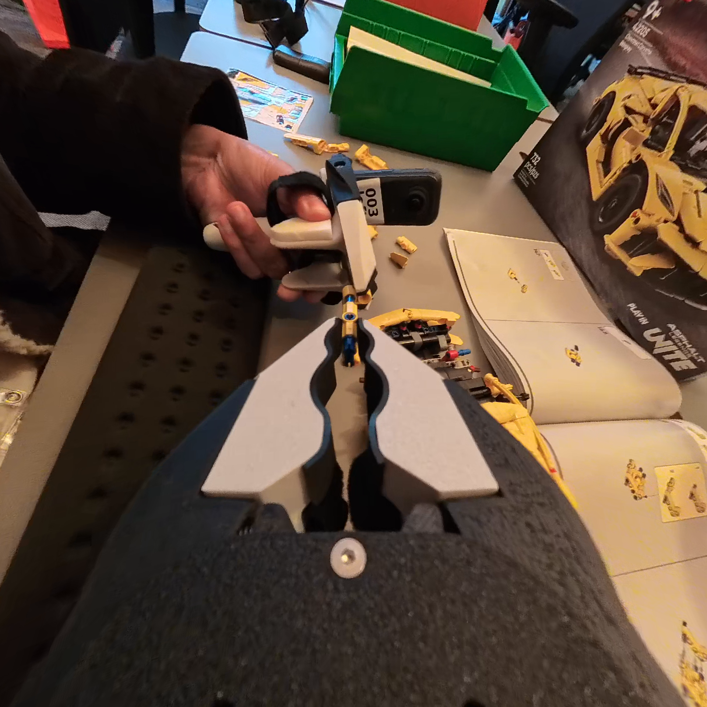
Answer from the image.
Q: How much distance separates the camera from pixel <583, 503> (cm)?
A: 22.8
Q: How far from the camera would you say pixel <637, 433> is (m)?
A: 0.266
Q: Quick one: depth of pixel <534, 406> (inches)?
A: 10.1
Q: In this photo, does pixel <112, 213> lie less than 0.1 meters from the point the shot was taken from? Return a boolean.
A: false
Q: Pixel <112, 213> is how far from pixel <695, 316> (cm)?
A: 59.2
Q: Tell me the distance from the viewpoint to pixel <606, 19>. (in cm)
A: 77.4
